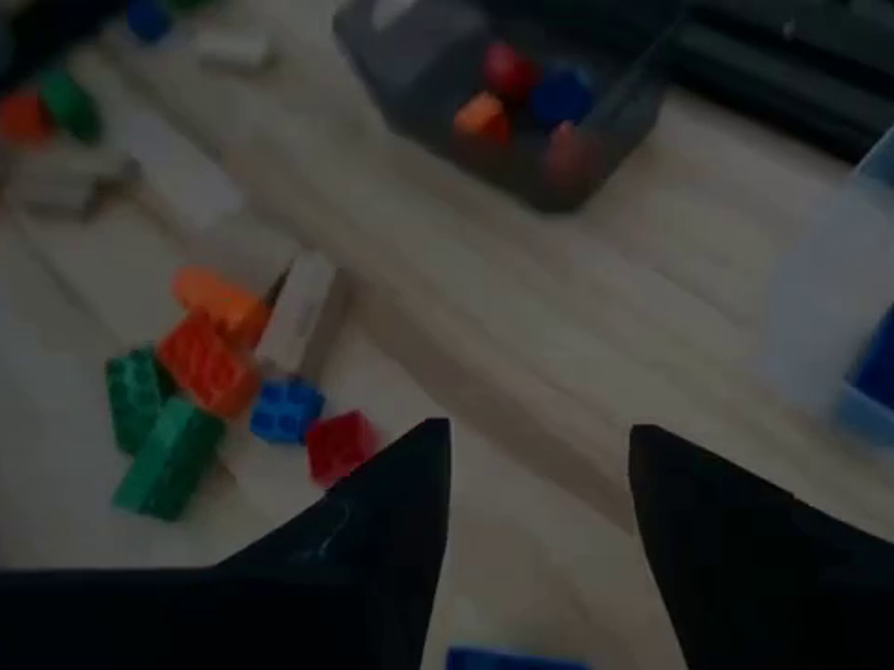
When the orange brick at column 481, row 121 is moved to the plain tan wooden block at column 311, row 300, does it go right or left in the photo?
left

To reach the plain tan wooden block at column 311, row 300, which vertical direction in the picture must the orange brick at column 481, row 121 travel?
down

